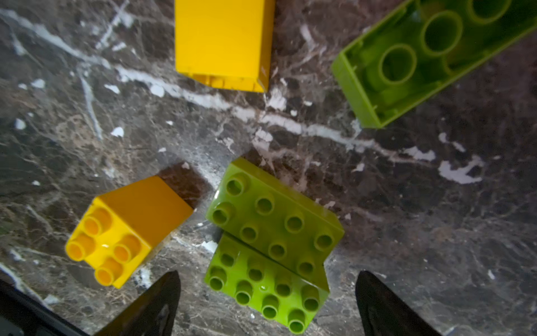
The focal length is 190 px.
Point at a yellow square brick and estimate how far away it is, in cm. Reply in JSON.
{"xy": [122, 230], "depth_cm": 8.2}
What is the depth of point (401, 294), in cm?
11.5
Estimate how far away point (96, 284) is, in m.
0.144
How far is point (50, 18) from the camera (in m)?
0.103
